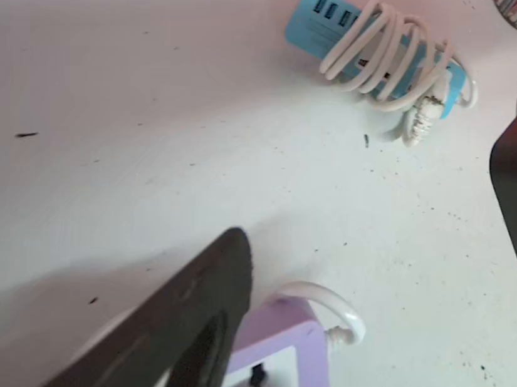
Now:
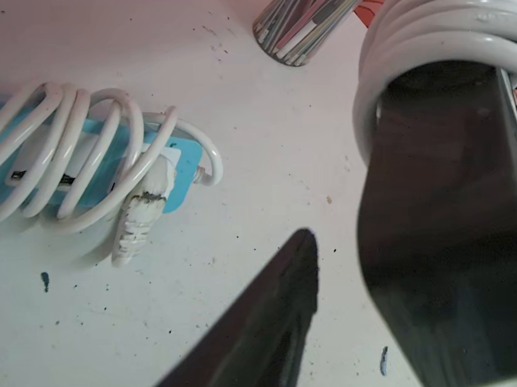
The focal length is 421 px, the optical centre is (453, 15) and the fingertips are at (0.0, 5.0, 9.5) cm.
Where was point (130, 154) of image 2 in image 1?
[425, 66]
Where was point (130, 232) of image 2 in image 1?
[420, 122]
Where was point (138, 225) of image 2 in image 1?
[426, 119]
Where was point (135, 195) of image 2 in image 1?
[426, 96]
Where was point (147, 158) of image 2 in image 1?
[435, 71]
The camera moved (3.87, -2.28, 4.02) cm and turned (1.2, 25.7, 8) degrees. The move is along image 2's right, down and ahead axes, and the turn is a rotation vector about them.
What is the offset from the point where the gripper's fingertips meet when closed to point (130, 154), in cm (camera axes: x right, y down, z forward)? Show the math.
Match in image 1: (425, 66)
Lens distortion: small
With the camera's turn undone = (425, 66) rotated by (-1.2, -25.7, -8) degrees = (225, 102)
Parallax in x = 225 - 130 = 95 px
Pixels from centre = 225 - 453 = -228 px
Depth = (focal length · move right - pixels from centre · move ahead) / parallax = (421 · 3.87 - (-228) · 4.02) / 95 = (1629.27 - (-916.56)) / 95 = 2545.83 / 95 = 26.8 cm
Right of the camera ≈ -20.6 cm
Down from the camera ≈ 8.3 cm
Offset = (right, down, depth) - fingertips = (-20.6, 8.3, 26.8) - (0.0, 5.0, 9.5) = (-20.6, 3.3, 17.3) cm
Between the fingers? no
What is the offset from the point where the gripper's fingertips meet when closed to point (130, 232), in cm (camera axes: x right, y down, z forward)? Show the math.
Match in image 1: (420, 122)
Lens distortion: small
With the camera's turn undone = (420, 122) rotated by (-1.2, -25.7, -8) degrees = (228, 166)
Parallax in x = 228 - 130 = 98 px
Pixels from centre = 228 - 453 = -225 px
Depth = (focal length · move right - pixels from centre · move ahead) / parallax = (421 · 3.87 - (-225) · 4.02) / 98 = (1629.27 - (-904.5)) / 98 = 2533.77 / 98 = 25.9 cm
Right of the camera ≈ -20.0 cm
Down from the camera ≈ 12.5 cm
Offset = (right, down, depth) - fingertips = (-20.0, 12.5, 25.9) - (0.0, 5.0, 9.5) = (-20.0, 7.5, 16.4) cm
Between the fingers? no
